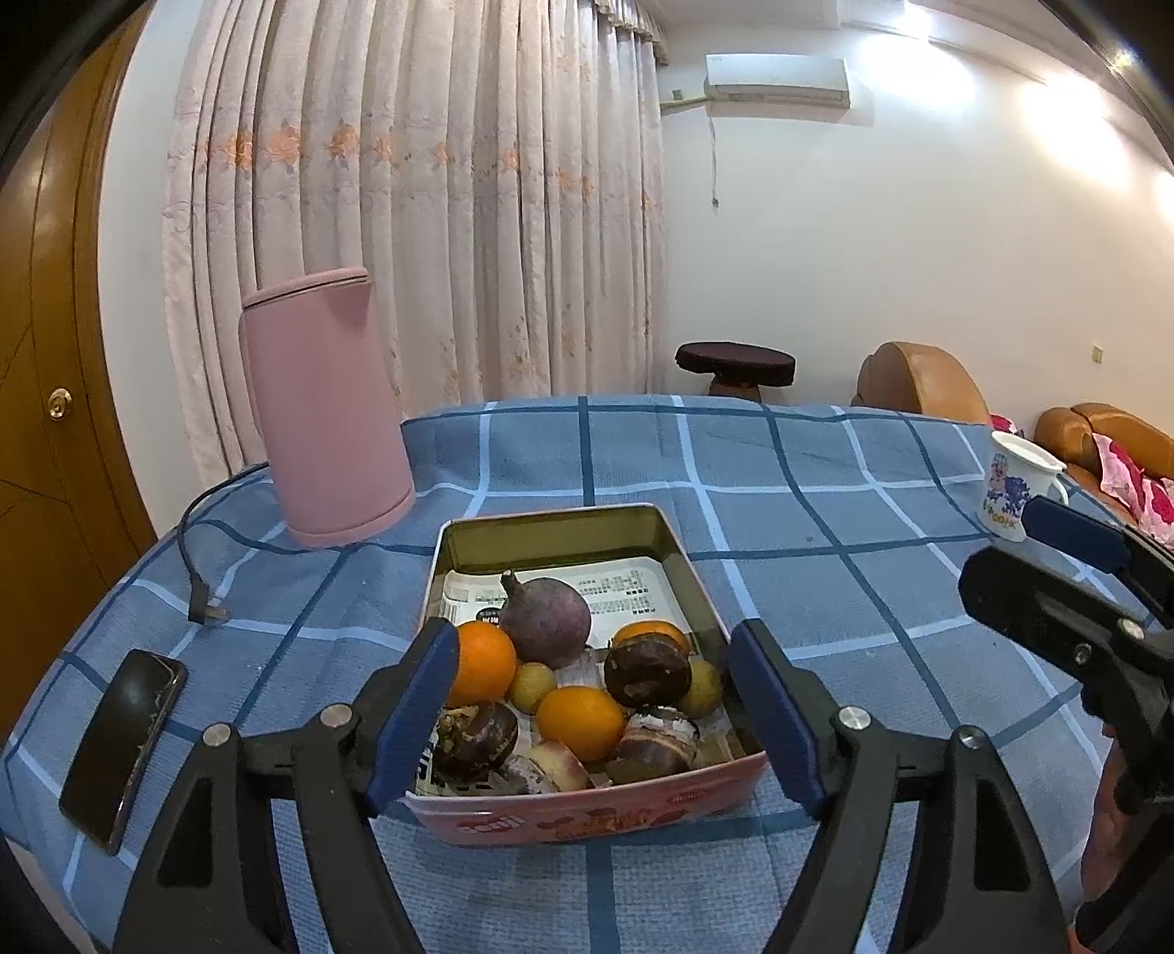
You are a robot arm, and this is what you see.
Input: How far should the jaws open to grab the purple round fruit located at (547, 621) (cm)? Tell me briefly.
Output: About 4.8 centimetres across.
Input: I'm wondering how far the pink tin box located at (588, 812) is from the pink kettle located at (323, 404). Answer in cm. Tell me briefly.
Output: Close to 33.0 centimetres.
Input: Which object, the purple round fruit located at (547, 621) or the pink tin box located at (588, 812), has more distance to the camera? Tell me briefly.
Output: The purple round fruit.
